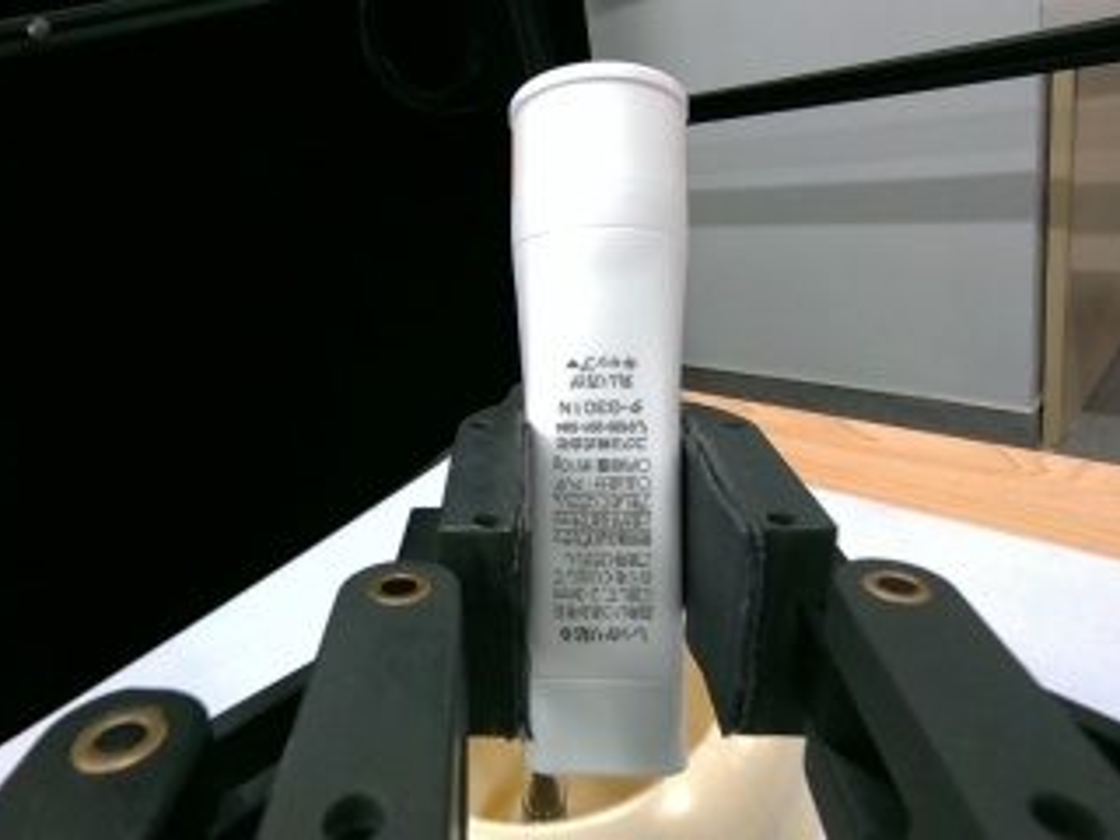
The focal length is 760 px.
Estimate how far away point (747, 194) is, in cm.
147.3
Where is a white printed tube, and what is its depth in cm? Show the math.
Pixel: (600, 110)
Endpoints: (598, 64), (598, 771)
Span in the image = 771 - 64 = 707 px
True span ~ 8.3 cm
Distance from the camera = focal length * true span / span in the image = 760 * 8.3 / 707 = 8.9 cm
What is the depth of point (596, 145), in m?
0.09
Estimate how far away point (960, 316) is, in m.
1.30
